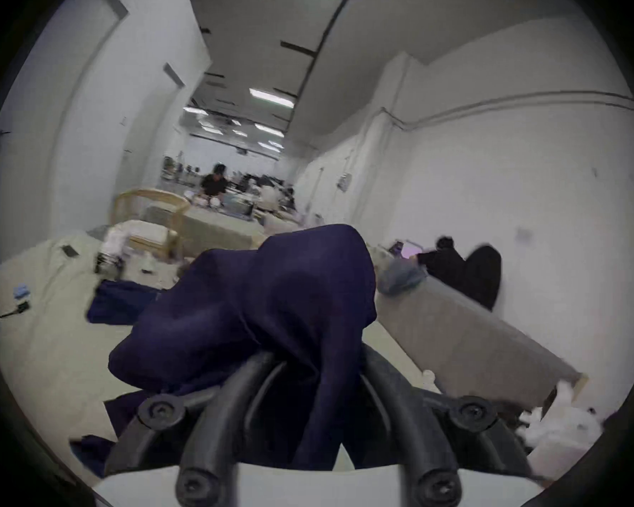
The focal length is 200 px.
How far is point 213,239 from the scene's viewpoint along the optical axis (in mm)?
1846

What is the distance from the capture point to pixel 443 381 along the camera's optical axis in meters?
0.592

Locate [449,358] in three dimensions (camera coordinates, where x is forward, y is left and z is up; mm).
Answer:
(608, -511, -411)

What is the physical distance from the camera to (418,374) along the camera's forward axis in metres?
0.692

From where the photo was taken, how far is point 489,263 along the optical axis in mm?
1156

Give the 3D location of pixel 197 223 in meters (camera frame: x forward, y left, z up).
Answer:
(1.751, 1.175, 0.285)

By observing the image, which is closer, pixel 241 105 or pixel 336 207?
pixel 336 207

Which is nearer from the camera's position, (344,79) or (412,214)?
(412,214)

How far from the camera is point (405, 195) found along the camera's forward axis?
3112 mm

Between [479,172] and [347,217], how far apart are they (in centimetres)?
250.7

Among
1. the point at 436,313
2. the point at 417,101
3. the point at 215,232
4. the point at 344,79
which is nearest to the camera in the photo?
the point at 436,313

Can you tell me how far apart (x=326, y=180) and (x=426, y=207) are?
10.652 ft

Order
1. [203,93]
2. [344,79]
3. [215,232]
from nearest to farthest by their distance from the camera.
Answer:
[215,232], [344,79], [203,93]

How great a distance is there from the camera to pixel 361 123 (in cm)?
402.6

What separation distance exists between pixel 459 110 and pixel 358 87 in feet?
13.201

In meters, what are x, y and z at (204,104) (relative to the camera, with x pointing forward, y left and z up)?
(5.783, 4.521, 5.879)

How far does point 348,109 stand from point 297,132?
90.23 inches

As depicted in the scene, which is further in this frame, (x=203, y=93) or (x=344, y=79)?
(x=203, y=93)

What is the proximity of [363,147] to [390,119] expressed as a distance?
92.6 cm

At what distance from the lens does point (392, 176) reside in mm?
3561

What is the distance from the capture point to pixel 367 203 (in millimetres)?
3894

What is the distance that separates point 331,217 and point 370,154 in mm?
1524

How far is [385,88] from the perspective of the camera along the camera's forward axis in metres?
3.356
